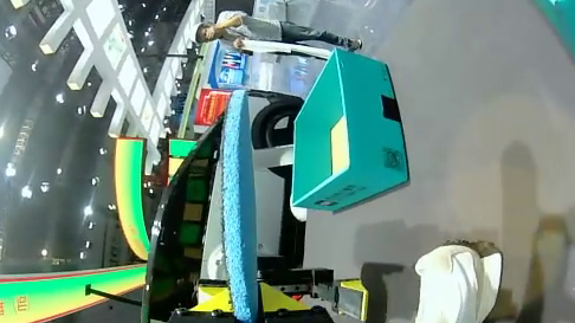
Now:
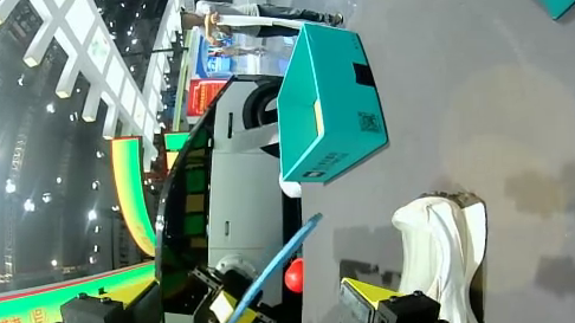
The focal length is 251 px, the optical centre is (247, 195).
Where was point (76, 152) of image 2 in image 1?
[79, 145]
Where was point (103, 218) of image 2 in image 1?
[98, 215]
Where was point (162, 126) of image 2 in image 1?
[168, 131]
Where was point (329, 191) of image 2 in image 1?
[338, 220]
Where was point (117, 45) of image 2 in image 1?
[134, 44]
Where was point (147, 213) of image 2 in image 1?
[143, 216]
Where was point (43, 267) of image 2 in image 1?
[32, 256]
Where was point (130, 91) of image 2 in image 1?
[141, 92]
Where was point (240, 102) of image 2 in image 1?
[250, 117]
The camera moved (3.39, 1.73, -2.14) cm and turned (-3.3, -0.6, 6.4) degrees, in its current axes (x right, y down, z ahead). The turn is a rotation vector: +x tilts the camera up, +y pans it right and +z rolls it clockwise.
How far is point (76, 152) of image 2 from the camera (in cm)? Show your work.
Same point in image 1: (79, 145)
Lens distortion: too large to triangulate
Estimated depth ≈ 535.7 cm
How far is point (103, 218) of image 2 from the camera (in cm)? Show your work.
Same point in image 1: (98, 215)
Lens distortion: too large to triangulate
Estimated depth ≈ 629.3 cm
